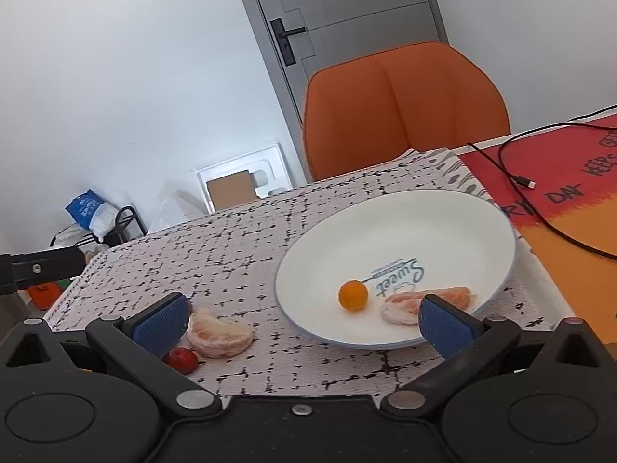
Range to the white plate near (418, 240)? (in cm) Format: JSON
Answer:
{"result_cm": 34.1}
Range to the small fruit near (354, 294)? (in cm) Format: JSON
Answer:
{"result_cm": 28.3}
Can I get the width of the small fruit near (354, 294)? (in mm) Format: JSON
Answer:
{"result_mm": 24}
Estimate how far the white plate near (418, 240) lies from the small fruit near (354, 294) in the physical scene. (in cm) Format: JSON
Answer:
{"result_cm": 10.1}
